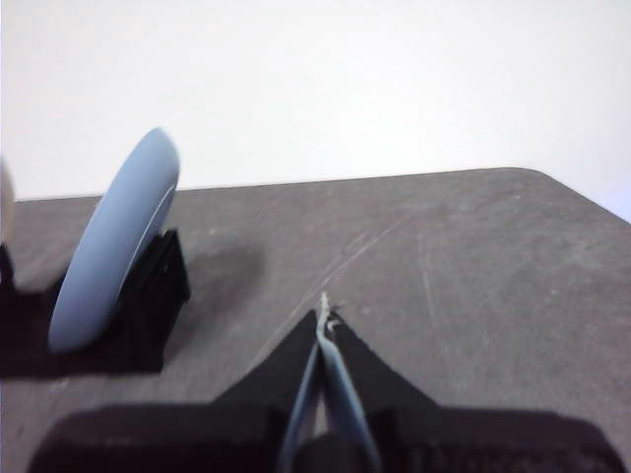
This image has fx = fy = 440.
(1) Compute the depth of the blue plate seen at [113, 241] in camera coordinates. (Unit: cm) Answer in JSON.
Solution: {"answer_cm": 28.5}
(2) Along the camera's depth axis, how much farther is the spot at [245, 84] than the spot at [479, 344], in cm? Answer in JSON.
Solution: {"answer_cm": 32.9}
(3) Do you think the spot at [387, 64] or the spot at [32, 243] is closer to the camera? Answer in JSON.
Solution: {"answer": "spot at [32, 243]"}
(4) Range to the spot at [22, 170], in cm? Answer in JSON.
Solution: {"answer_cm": 74.8}
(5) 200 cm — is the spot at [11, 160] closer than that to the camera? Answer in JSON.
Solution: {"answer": true}
